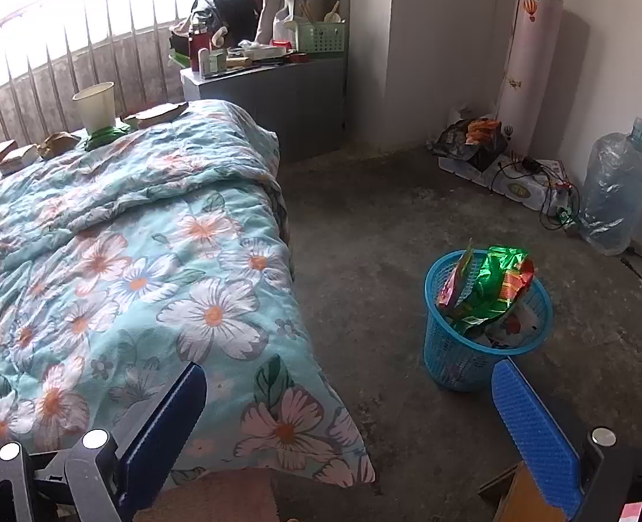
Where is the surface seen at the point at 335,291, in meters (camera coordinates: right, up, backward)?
(0.037, -0.077, -0.908)

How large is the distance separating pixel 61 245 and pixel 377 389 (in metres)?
0.628

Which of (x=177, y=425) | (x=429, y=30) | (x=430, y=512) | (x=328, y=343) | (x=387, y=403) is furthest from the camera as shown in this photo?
(x=429, y=30)

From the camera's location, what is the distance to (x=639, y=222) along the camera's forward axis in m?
0.968

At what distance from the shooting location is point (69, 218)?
0.320 meters

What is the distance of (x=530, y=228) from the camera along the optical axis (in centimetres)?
108.2

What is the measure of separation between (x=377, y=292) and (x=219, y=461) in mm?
734

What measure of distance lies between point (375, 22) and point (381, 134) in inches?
18.55

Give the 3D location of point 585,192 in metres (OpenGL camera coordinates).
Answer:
(0.951, 0.255, -1.018)

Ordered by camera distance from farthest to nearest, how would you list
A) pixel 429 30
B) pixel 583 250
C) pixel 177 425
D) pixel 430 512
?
pixel 429 30 > pixel 583 250 > pixel 430 512 > pixel 177 425

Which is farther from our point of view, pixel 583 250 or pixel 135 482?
pixel 583 250

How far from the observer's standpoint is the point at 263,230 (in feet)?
1.037

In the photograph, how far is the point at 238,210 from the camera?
0.330 meters

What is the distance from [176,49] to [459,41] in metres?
1.405

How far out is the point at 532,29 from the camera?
92.2cm

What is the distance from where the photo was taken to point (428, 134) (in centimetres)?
149.5

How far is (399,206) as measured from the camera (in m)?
1.174

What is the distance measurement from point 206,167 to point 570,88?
1451 millimetres

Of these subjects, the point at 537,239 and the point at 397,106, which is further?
the point at 397,106

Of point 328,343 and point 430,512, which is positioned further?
point 328,343

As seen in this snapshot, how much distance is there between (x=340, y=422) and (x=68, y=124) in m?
2.600

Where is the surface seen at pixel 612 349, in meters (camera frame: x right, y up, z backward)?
(0.786, -0.241, -0.708)

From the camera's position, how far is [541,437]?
0.070m
